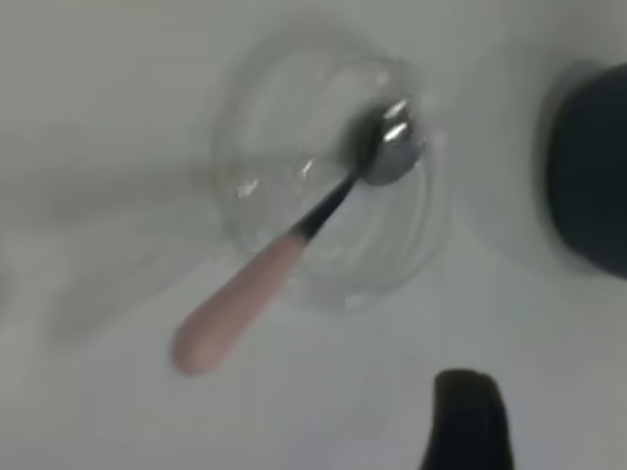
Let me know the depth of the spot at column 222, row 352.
roughly 23.8 cm
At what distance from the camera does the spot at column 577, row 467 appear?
roughly 43.0 cm
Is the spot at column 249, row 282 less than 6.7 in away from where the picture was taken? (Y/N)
N
